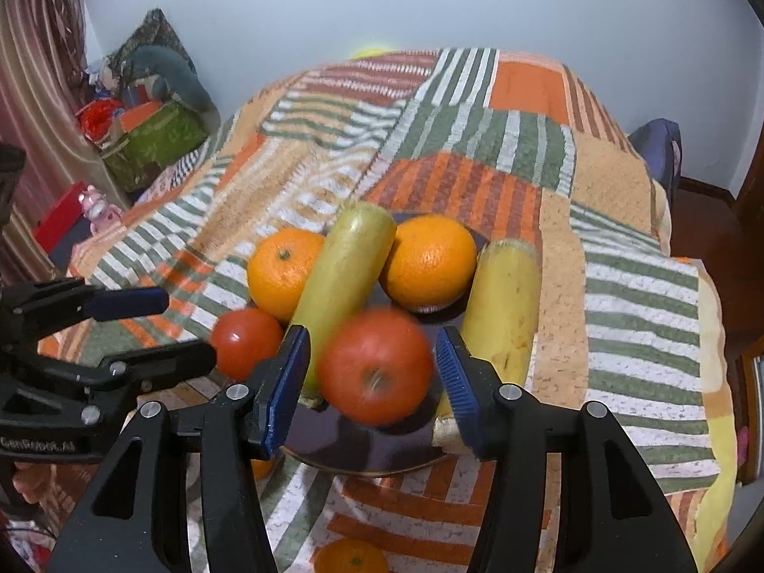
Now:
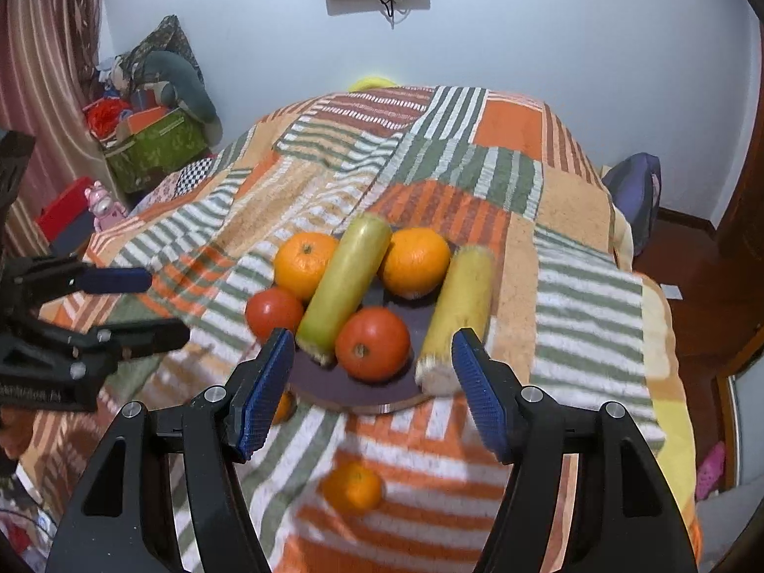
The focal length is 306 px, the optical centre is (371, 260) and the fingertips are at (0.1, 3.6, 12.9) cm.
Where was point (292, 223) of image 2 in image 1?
[276, 217]
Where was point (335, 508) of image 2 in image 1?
out of view
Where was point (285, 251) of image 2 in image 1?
[258, 258]
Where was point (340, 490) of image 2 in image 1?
[337, 568]
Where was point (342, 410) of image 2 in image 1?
[337, 472]
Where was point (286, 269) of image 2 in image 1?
[260, 281]
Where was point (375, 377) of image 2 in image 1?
[380, 418]
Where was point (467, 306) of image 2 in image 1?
[507, 327]
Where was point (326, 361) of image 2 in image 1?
[314, 404]
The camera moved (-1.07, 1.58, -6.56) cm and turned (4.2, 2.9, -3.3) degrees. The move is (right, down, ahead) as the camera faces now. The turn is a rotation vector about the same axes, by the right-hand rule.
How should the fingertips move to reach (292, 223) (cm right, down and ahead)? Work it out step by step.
In image 1: (276, 217)
Lens distortion: small
Without the rotation = (276, 217) rotated by (-4.2, -2.9, 3.3) degrees = (262, 233)
Shift in x = 262 − 292 = -30 px
Pixels from centre = 262 − 371 = -109 px
Depth = (focal length × move right − pixels from centre × move ahead) / shift = (306 × (-1.07) − (-109) × (-6.56)) / (-30) = (-327.42 − 715.04) / (-30) = -1042.46 / (-30) = 34.7 cm
Right of the camera ≈ -9.3 cm
Down from the camera ≈ -4.3 cm
Offset = (right, down, depth) − fingertips = (-9.3, -4.3, 34.7) − (0.1, 3.6, 12.9) = (-9.4, -7.9, 21.8) cm
If I closed now, would that point be between the fingertips? no
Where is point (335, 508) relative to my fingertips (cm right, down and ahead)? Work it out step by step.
In image 1: out of view, so can't triangulate
Estimated depth ≈ 13.0 cm
Right of the camera ≈ -2.0 cm
Down from the camera ≈ 14.1 cm
Offset = (right, down, depth) − fingertips = (-2.0, 14.1, 13.0) − (0.1, 3.6, 12.9) = (-2.1, 10.5, 0.1) cm
If I closed now, would that point be between the fingertips? no
